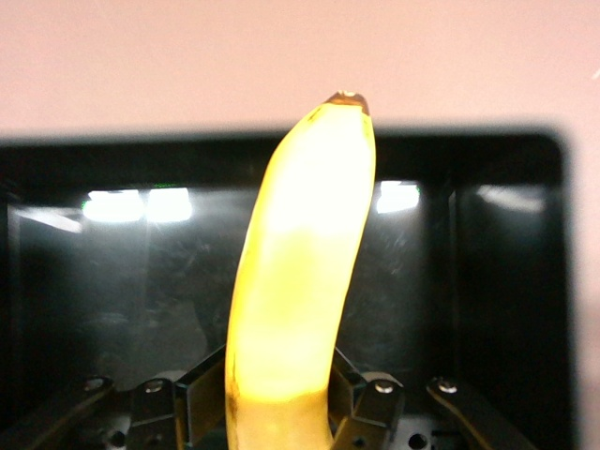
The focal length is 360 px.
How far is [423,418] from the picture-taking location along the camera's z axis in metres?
0.10

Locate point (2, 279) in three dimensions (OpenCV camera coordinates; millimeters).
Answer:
(-196, 33, 235)

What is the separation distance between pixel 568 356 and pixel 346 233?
12.2cm

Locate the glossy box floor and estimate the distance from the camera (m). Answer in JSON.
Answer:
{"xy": [487, 282], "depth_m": 0.206}

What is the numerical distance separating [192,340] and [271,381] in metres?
0.15

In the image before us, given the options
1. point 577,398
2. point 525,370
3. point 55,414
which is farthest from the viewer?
point 525,370

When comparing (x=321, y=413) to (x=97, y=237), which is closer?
(x=321, y=413)

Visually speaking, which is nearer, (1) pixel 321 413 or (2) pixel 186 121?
(1) pixel 321 413

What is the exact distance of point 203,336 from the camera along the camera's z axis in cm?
24.1

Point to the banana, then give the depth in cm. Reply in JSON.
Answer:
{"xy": [300, 272], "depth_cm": 11.0}

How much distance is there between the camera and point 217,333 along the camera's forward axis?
0.24m

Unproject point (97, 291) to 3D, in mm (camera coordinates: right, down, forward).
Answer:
(-140, 42, 247)

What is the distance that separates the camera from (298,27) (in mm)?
248

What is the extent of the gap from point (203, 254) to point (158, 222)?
0.123 feet

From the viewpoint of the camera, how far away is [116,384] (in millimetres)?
242

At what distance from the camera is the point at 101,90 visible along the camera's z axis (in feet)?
0.81

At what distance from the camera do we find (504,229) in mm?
191

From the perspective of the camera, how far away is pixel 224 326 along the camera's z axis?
0.788 feet

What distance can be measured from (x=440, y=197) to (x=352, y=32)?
0.13m
